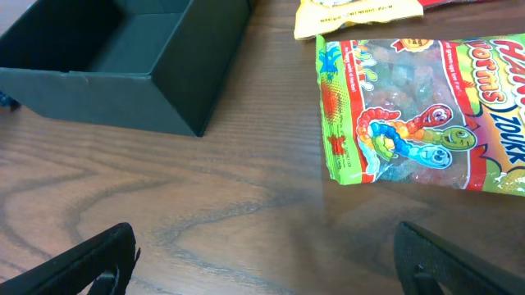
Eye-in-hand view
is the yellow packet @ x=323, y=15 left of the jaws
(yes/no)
no
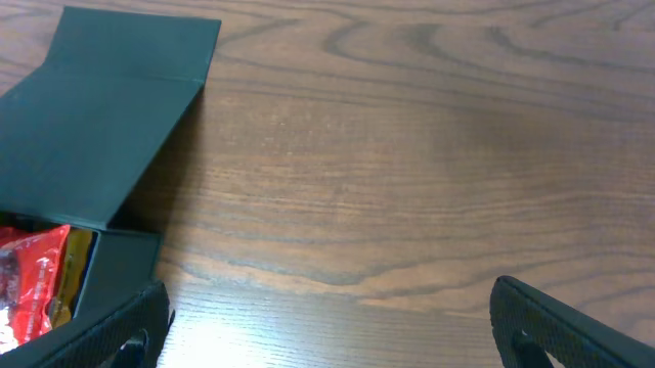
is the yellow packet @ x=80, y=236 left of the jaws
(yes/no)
yes
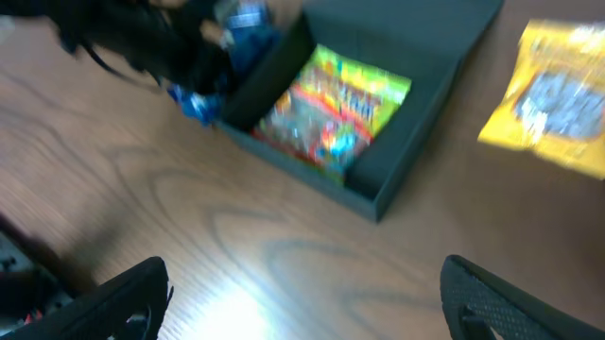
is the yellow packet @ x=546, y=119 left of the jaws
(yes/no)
no
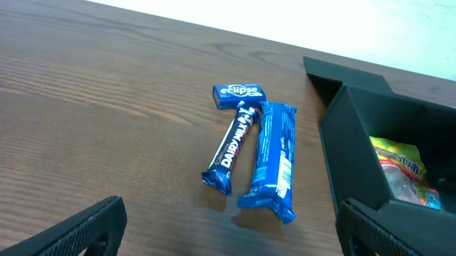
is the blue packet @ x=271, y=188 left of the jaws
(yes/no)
no
